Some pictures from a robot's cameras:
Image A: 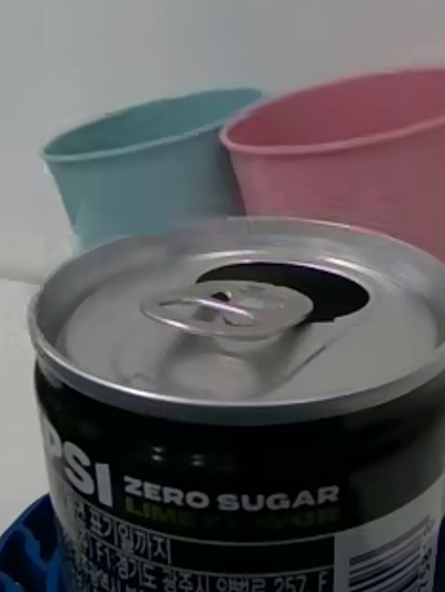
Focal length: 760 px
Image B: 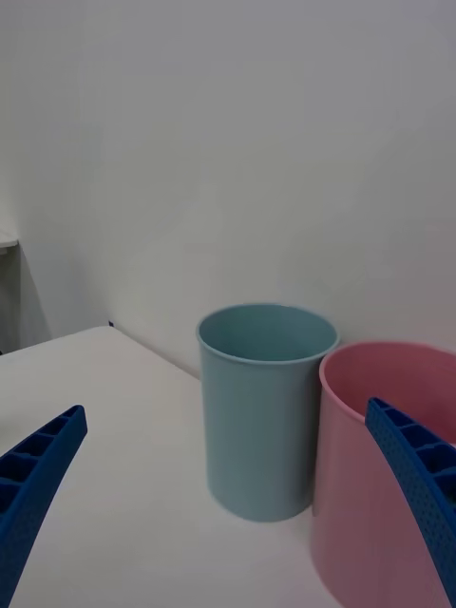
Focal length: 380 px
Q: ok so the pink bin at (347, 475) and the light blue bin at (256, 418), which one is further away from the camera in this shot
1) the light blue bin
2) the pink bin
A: 1
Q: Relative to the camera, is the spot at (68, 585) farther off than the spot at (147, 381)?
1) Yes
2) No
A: 2
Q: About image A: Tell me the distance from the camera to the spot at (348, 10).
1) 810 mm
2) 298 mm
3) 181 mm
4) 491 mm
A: 4
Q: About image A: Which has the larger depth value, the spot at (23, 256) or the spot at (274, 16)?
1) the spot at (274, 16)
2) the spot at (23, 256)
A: 2
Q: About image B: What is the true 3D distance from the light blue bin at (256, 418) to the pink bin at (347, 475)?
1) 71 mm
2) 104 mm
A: 2
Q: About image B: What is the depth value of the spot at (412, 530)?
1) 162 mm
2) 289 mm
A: 2
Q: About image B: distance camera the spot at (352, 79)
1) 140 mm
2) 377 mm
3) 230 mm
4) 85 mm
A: 2
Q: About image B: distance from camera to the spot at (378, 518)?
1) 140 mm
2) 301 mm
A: 2
